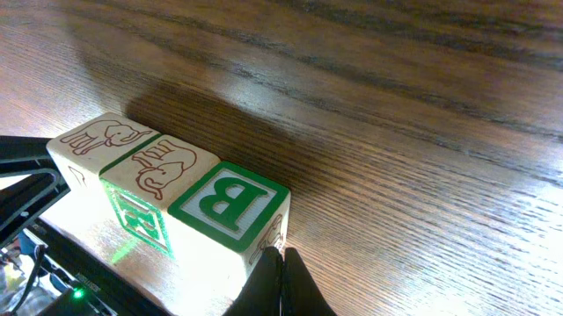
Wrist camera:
lens-to-pixel (48, 46) distance ... 0.134 metres
straight-line distance pixel (168, 72) to pixel (98, 202) ... 0.058 metres
d(pixel (183, 122), pixel (345, 139)) ... 0.065 metres
pixel (177, 18) distance to camera ... 0.084 metres
